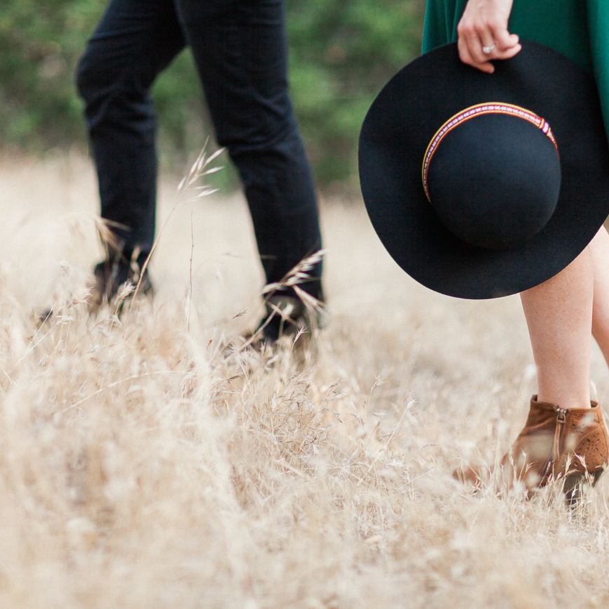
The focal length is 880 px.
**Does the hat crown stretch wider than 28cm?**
no

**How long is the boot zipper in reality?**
9.9cm

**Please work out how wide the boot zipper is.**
0.8cm

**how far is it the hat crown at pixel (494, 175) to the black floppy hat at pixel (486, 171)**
1.1cm

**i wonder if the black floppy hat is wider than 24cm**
yes

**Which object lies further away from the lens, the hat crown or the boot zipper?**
the boot zipper

